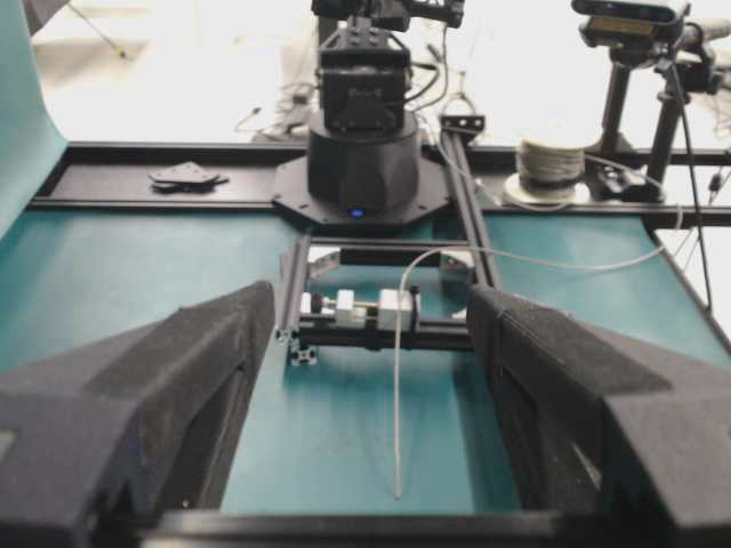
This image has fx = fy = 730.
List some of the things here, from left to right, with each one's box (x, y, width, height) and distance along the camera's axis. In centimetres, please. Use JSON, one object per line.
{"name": "black aluminum frame", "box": [276, 236, 197, 116], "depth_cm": 57.8}
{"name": "small metal bracket", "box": [307, 245, 35, 35], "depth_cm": 67.7}
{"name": "small metal bracket", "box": [440, 250, 35, 31], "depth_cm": 68.7}
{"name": "wire spool", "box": [504, 132, 87, 72], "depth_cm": 82.4}

